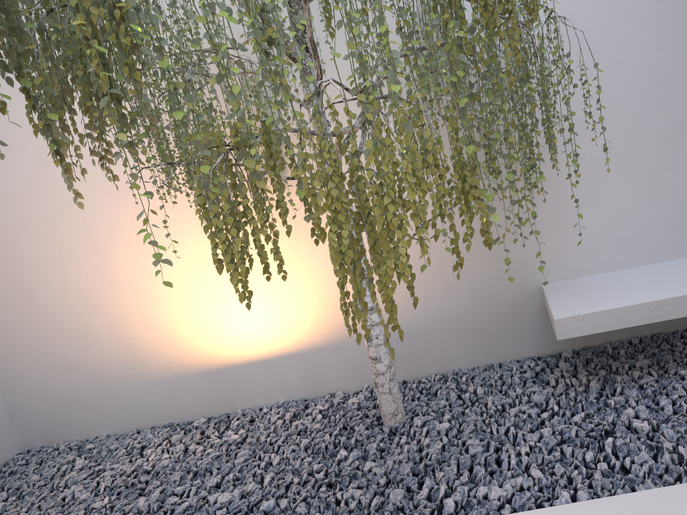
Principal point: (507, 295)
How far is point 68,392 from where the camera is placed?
330cm

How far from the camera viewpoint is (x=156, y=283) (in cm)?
315

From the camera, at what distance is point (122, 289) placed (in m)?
3.15

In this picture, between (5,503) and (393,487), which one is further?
(5,503)

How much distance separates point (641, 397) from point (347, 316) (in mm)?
1413

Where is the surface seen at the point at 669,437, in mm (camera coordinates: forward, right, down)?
(2167, 652, 545)

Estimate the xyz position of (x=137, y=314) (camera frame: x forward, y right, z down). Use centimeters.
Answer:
(319, -206, 11)

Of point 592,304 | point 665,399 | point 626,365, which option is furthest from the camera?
point 626,365

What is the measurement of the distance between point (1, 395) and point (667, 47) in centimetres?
419

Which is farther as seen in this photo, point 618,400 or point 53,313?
point 53,313

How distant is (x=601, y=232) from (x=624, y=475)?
148 cm

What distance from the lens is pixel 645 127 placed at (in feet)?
9.78

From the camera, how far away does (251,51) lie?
2.86 meters

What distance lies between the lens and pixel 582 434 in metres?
2.31

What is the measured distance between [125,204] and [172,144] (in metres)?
0.43

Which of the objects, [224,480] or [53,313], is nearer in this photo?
[224,480]

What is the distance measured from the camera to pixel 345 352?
10.7ft

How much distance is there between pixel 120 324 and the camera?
320 centimetres

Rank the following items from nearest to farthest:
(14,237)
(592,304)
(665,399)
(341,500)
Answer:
(341,500) → (665,399) → (592,304) → (14,237)

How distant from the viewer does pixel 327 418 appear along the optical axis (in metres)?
3.01

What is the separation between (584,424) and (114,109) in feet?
6.43

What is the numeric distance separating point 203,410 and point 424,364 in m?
1.34

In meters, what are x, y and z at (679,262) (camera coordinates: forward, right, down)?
(3.08, 0.96, -0.18)
